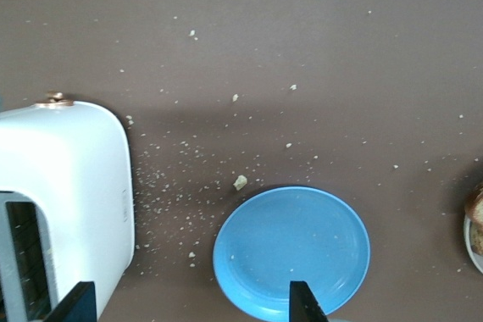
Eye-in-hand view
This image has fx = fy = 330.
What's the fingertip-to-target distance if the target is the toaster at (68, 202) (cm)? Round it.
15 cm from the fingertips.
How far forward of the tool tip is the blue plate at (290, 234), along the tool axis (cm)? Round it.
Approx. 26 cm.
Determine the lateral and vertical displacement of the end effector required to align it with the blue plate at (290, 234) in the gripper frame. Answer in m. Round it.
Go 0.11 m right and 0.05 m down.
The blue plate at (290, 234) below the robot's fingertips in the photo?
No.
